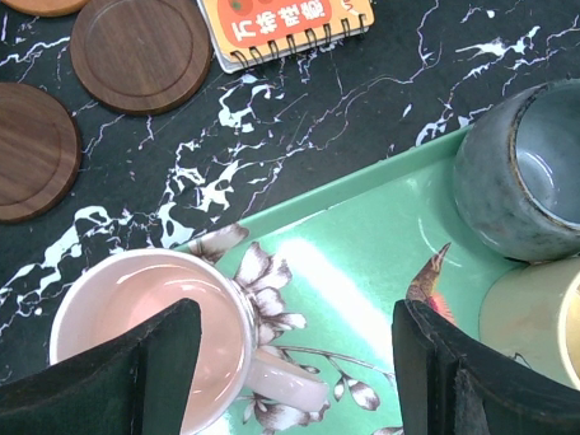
[request] Sweeping your eyes across this photo in one direction, from which side, left or right, should you start so that the grey mug at pixel (565, 164) is seen before the pink mug at pixel (131, 312)?
[reply] right
[request] In a photo editor, should I drag the grey mug at pixel (565, 164) right or left to bring it horizontally closer to the pink mug at pixel (131, 312)?
[reply] left
[request] If the photo is rotated 90 degrees clockwise, which ends up farther left: the pink mug at pixel (131, 312) or the grey mug at pixel (565, 164)?
[reply] the pink mug
